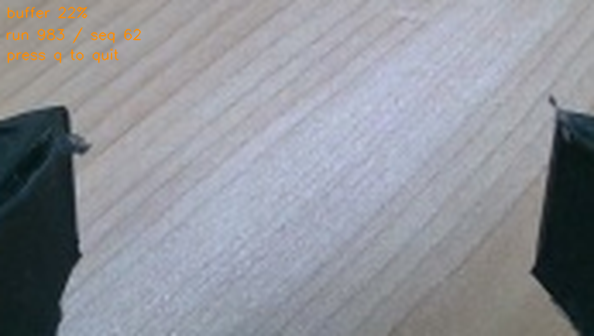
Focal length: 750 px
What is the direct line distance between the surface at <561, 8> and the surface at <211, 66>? 7.6 cm
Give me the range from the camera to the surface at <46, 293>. 8.6 cm
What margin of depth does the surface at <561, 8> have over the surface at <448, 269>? 2.8 cm
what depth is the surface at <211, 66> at 15.9 cm
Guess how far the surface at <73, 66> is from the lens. 16.0 cm
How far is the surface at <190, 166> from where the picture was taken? 14.6 cm
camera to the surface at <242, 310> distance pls 13.1 cm
